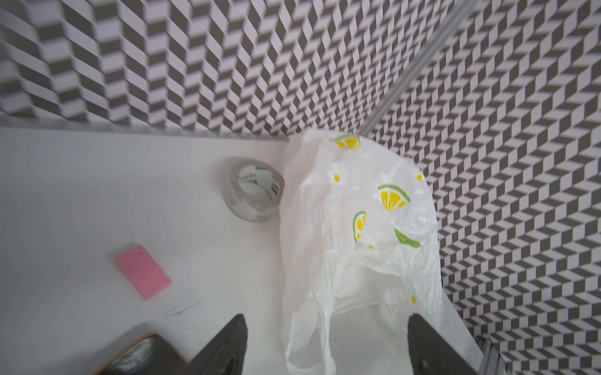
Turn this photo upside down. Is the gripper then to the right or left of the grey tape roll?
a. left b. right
a
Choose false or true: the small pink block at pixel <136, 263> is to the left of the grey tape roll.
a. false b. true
b
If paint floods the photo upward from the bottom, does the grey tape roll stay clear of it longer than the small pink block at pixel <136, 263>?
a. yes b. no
a
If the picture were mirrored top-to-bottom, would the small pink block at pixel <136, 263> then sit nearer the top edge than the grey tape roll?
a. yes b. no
a
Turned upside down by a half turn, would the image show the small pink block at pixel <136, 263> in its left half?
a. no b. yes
a
